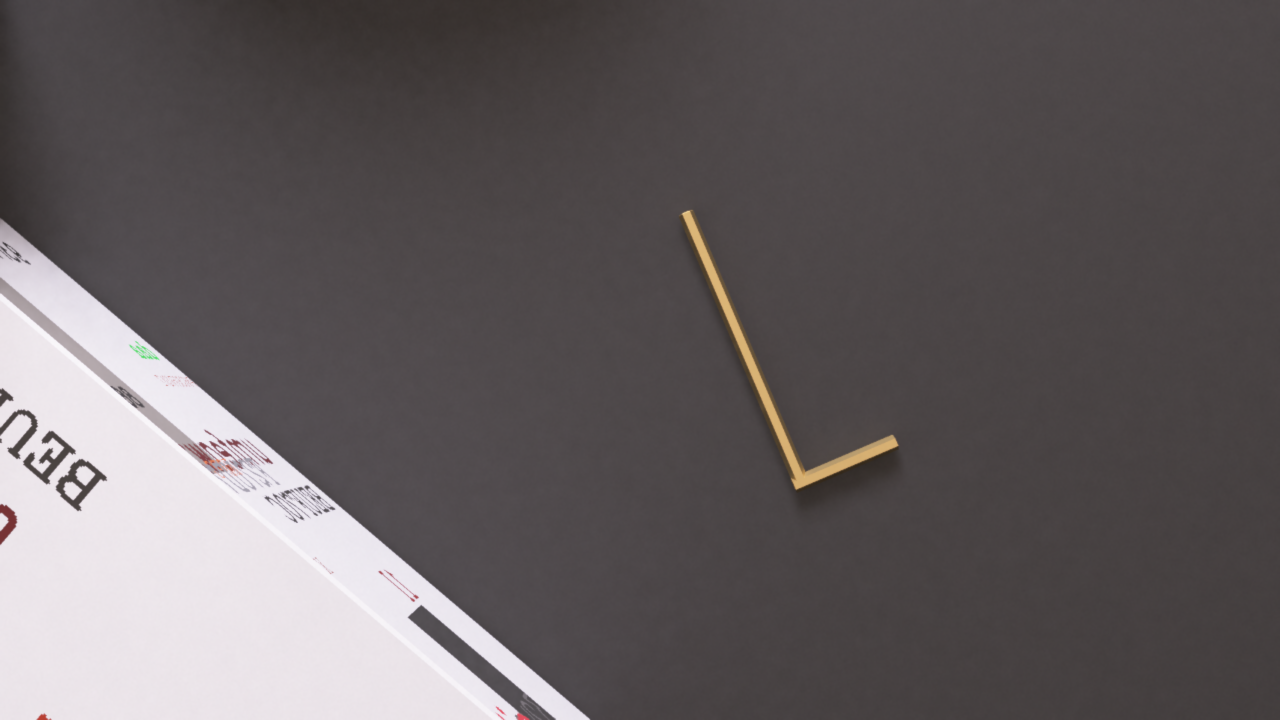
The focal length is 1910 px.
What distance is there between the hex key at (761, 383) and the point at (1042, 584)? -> Close to 7.7 cm.
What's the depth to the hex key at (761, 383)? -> It's 42.5 cm away.
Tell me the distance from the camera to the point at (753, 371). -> About 42.5 cm from the camera.
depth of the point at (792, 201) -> Somewhere near 42.9 cm.
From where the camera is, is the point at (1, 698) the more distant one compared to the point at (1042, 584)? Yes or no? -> no
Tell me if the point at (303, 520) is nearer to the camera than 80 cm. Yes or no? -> yes
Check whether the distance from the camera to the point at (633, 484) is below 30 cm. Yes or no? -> no
